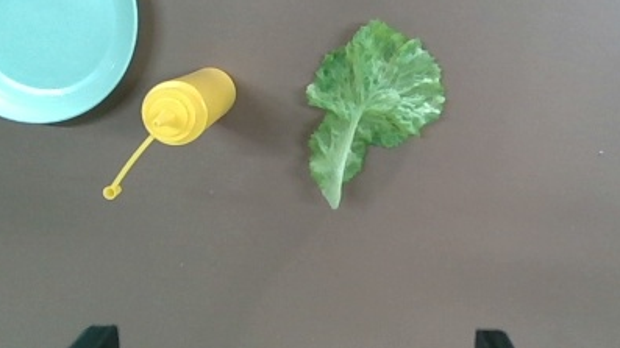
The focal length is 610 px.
1. If a pointer landed on the green lettuce leaf when it was meant for the yellow squeeze bottle at (180, 106), which direction would correct it, right or left?
1: right
2: left
2: left
2. Suppose the green lettuce leaf is rotated so it points at the yellow squeeze bottle at (180, 106). Does it then point left or right in the camera's view?
1: right
2: left
2: left
